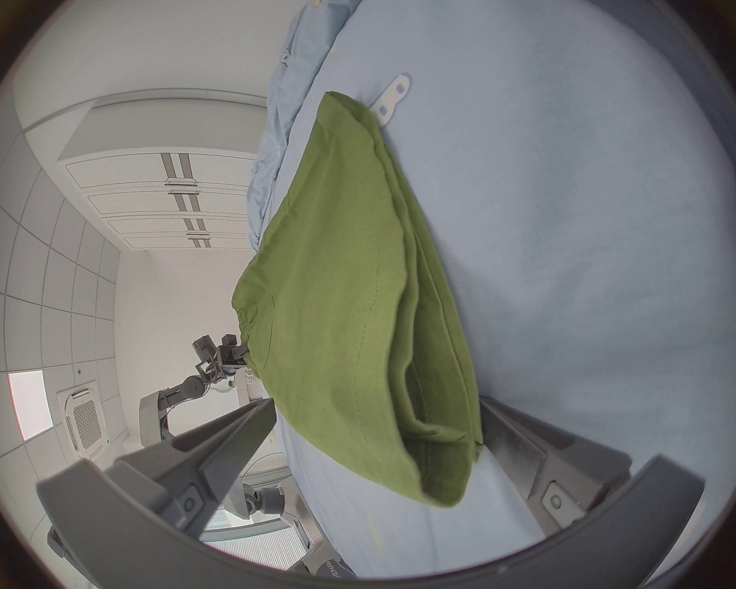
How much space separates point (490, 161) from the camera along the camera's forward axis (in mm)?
63

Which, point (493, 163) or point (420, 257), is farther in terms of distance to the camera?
point (420, 257)

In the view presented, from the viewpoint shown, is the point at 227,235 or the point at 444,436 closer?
the point at 444,436

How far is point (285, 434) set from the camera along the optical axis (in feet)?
1.540

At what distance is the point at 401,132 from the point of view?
103 millimetres

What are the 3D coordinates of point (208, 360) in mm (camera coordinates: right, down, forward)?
(-393, 160, 421)

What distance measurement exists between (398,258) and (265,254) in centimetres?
25.1

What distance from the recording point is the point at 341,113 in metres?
0.122

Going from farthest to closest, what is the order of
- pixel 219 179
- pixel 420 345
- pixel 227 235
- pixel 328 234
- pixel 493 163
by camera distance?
pixel 227 235, pixel 219 179, pixel 328 234, pixel 420 345, pixel 493 163

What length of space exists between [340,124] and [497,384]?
18.4 cm

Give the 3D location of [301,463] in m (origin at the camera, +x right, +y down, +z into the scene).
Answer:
(-0.139, 0.352, 0.345)

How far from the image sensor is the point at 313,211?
0.166 m

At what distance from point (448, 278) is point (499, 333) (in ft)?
0.097

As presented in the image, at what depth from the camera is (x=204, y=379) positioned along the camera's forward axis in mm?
412

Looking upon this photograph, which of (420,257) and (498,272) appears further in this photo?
(420,257)

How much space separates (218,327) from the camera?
2.600 meters

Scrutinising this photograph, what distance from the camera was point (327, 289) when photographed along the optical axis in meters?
0.148

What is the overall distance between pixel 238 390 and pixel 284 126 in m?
3.529

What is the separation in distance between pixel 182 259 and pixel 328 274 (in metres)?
3.186

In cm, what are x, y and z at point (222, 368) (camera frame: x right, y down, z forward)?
(-35.0, 17.5, 41.7)

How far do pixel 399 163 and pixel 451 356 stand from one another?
0.103m

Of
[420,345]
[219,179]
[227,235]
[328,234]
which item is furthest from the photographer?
[227,235]

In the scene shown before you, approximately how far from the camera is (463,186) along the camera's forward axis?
7.4 cm
